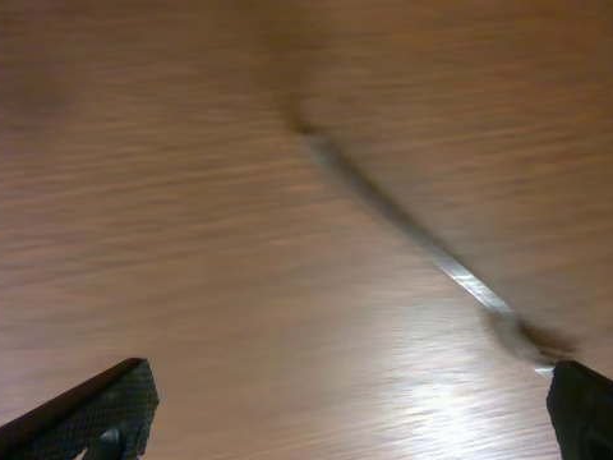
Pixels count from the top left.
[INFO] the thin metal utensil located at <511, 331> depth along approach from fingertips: 3.5 inches
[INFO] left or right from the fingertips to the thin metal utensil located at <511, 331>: Right
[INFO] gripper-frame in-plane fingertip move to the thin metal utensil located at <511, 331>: Right: 3.1 inches / down: 2.3 inches
